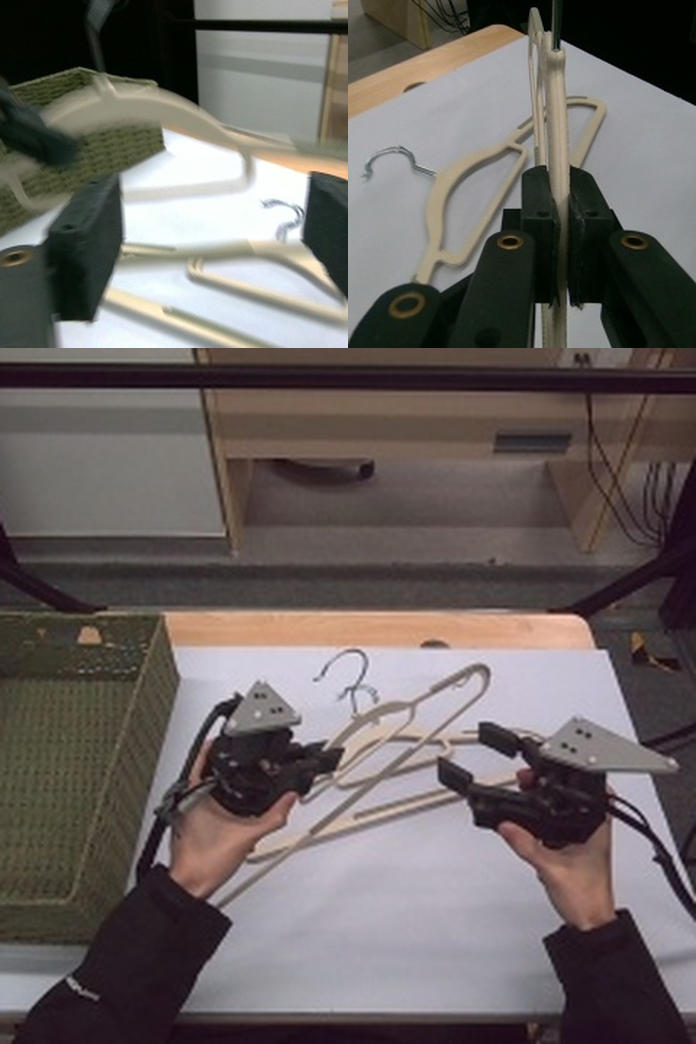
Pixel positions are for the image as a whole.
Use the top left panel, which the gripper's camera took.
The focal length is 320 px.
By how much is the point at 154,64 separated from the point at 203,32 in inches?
15.63

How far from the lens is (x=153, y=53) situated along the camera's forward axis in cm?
149.2

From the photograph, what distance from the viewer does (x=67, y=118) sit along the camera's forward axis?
0.185 m

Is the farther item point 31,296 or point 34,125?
point 34,125

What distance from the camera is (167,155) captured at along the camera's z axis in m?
0.551

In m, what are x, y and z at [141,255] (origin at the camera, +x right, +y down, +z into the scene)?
(-0.036, 0.092, 0.356)

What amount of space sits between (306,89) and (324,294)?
1357mm

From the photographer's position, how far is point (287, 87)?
4.956 feet

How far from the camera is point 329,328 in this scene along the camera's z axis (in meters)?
0.258

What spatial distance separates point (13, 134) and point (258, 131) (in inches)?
66.30

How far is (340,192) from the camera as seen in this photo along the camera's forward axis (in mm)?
84

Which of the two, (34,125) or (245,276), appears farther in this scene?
(245,276)

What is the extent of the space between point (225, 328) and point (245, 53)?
1552 millimetres

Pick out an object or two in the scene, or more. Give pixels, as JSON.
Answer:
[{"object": "clothes hanger", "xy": [257, 286]}, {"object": "raised hanger", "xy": [155, 109]}]

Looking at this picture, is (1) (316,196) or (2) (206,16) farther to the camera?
(2) (206,16)

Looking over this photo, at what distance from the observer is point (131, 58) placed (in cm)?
142.4

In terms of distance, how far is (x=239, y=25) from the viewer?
47.97 inches

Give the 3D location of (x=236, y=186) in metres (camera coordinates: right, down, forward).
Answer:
(0.090, 0.017, 0.446)
